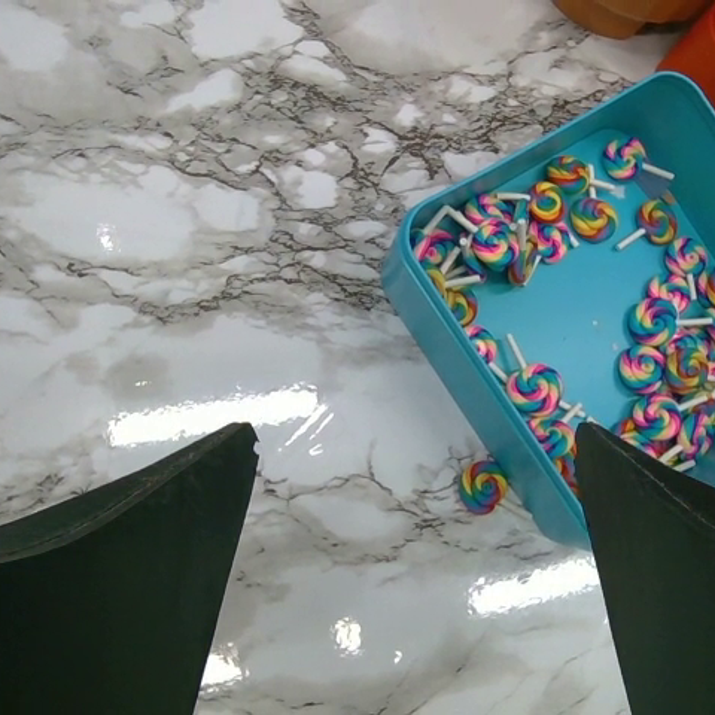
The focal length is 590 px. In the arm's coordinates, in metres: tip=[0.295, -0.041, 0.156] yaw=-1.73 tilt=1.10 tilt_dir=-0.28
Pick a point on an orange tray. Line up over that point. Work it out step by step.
Orange tray: at (706, 55)
Where the gripper would land: (356, 463)
Offset right in the image ≈ 0.182 m
Offset up in the image ≈ 0.222 m
Image right, in the arm's axes = (cos(yaw), sin(yaw)) = (cos(-1.73), sin(-1.73)) = (-0.159, -0.987)
Image up, in the arm's axes = (-sin(yaw), cos(yaw)) = (0.987, -0.159)
Move = offset right * image right + offset up * image up = 0.182 * (-0.159, -0.987) + 0.222 * (0.987, -0.159) = (0.190, -0.215) m
Target = tip + move = (0.295, -0.041) + (0.190, -0.215) = (0.485, -0.256) m
Distance to move = sqrt(0.190^2 + (-0.215)^2) = 0.287 m
Lined up to begin with (within 0.02 m)? 0.287 >= 0.02, so no
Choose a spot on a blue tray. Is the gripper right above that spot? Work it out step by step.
Blue tray: at (565, 319)
Where the gripper would land: (356, 463)
Offset right in the image ≈ 0.111 m
Offset up in the image ≈ 0.079 m
Image right, in the arm's axes = (cos(yaw), sin(yaw)) = (cos(-1.73), sin(-1.73)) = (-0.159, -0.987)
Image up, in the arm's axes = (-sin(yaw), cos(yaw)) = (0.987, -0.159)
Move = offset right * image right + offset up * image up = 0.111 * (-0.159, -0.987) + 0.079 * (0.987, -0.159) = (0.060, -0.122) m
Target = tip + move = (0.295, -0.041) + (0.060, -0.122) = (0.355, -0.163) m
Distance to move = sqrt(0.060^2 + (-0.122)^2) = 0.136 m
Lined up (within 0.02 m)? 0.136 >= 0.02, so no
